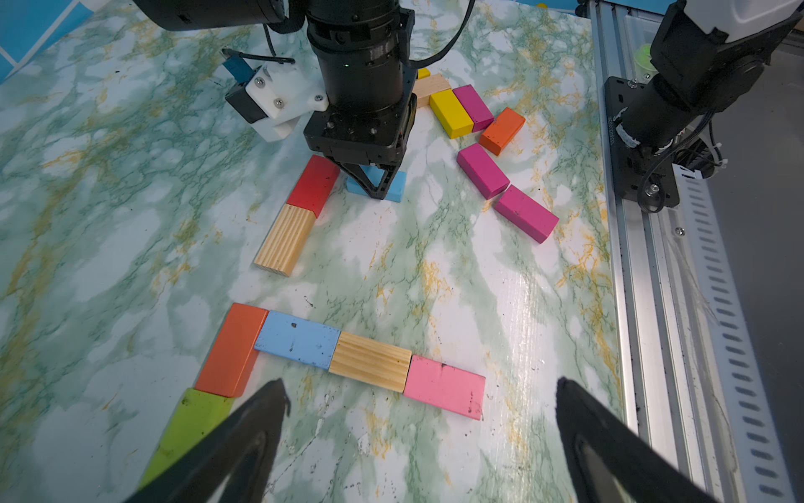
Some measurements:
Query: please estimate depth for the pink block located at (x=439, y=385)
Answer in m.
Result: 0.216 m
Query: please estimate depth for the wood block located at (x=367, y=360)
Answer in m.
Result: 0.219 m
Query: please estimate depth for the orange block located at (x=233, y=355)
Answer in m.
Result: 0.212 m
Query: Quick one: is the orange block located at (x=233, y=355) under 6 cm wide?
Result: yes
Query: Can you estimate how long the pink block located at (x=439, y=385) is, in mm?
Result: 59 mm
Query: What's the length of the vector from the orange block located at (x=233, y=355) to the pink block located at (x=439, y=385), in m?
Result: 0.158 m
